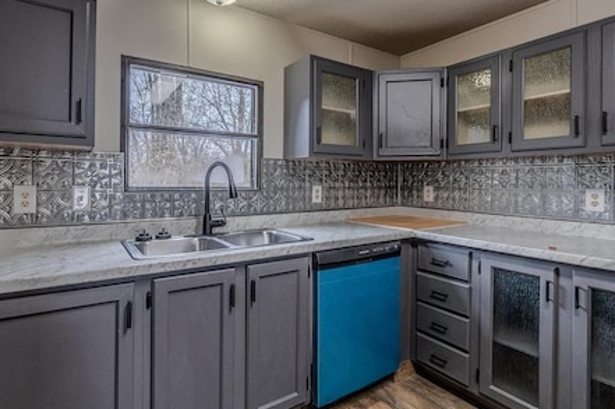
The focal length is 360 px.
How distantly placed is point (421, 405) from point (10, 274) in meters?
2.08

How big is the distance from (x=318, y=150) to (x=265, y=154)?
386 mm

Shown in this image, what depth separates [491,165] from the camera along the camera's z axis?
263cm

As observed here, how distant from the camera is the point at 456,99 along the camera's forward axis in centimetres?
250

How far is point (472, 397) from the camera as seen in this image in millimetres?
2150

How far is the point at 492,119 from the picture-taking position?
89.6 inches

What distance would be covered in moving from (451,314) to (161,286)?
5.37ft

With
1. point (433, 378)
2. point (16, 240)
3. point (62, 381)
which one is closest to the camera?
point (62, 381)

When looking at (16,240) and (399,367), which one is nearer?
(16,240)

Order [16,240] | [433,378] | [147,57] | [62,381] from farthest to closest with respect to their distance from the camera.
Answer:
1. [433,378]
2. [147,57]
3. [16,240]
4. [62,381]

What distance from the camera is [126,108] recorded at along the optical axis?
1943 millimetres

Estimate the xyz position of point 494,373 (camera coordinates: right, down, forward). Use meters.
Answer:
(0.99, 0.88, 2.00)

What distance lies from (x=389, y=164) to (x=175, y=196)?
76.3 inches

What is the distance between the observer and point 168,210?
209 centimetres

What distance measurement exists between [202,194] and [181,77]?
73 centimetres

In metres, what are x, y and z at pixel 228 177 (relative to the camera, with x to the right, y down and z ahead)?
(-0.50, -0.17, 2.21)

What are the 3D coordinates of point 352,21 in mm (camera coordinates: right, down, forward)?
(322, -1339, 2537)

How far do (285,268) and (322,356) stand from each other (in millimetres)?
547

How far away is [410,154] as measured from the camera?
8.57 ft

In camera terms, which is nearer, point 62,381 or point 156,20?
point 62,381

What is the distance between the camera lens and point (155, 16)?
198 centimetres

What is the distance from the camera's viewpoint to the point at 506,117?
2201 mm

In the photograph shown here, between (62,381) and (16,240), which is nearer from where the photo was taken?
(62,381)
